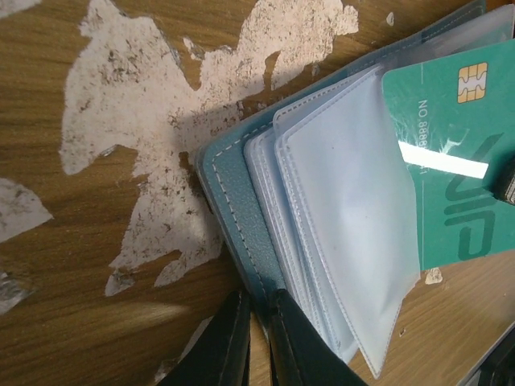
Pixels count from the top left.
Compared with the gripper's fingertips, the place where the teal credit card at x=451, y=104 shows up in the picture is higher.
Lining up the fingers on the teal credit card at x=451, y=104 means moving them 6.5 cm right and 5.5 cm up.
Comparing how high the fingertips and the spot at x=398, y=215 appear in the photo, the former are lower.
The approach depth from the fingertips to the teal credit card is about 3.6 cm.
